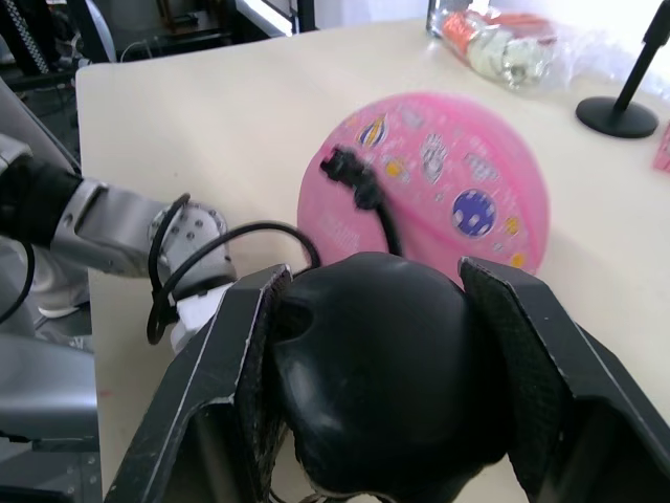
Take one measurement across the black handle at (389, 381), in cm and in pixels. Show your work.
True size ≈ 3.9 cm
Edges: (284, 417), (491, 348)
Apparent size = √((491 − 284)² + (417 − 348)²) = 218 px
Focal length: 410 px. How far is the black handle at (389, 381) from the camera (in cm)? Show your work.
Depth = focal length × true size ÷ apparent size = 410 × 3.9 ÷ 218 = 7.3 cm
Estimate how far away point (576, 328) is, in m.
0.06
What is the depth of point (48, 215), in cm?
27.1
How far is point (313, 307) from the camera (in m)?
0.07
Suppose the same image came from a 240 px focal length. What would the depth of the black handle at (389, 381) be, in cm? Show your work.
Depth = focal length × true size ÷ apparent size = 240 × 3.9 ÷ 218 = 4.3 cm
